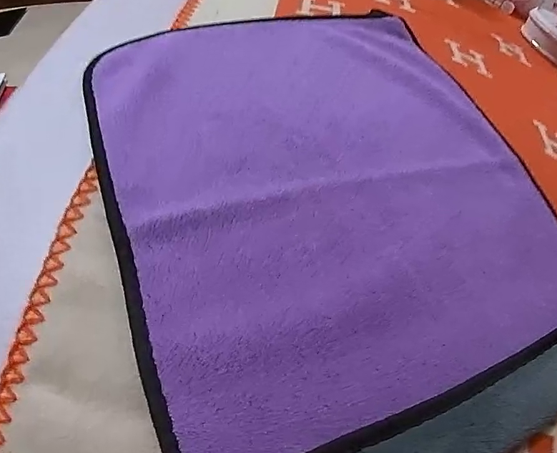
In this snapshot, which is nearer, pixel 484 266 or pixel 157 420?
pixel 157 420

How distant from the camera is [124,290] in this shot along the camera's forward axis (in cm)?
18.8

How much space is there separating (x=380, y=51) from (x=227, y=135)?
0.178 meters

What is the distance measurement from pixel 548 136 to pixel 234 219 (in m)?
0.319

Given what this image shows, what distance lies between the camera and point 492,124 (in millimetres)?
324

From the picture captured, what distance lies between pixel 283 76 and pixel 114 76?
11.4 cm

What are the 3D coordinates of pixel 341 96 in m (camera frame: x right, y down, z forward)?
(0.045, -0.092, 0.297)

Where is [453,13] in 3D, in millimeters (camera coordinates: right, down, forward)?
(217, -273, 469)

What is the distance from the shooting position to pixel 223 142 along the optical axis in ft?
0.821

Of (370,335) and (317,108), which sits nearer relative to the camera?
(370,335)

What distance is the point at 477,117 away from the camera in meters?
0.324

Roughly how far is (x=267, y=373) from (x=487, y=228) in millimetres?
168

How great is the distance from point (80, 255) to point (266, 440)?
125mm

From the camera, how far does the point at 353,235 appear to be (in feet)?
0.746

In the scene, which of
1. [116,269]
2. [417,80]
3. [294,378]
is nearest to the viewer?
[294,378]

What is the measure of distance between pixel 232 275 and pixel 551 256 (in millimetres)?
212

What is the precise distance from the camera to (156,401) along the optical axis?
6.35 inches

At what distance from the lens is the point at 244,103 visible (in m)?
0.274

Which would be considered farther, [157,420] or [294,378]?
[294,378]

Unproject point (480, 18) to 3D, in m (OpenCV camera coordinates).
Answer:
(0.264, -0.288, 0.490)

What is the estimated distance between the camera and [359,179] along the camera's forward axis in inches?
9.94

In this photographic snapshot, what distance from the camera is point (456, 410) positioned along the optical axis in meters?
0.171

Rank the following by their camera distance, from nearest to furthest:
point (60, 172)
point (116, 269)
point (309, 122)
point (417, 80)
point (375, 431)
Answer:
1. point (375, 431)
2. point (116, 269)
3. point (60, 172)
4. point (309, 122)
5. point (417, 80)
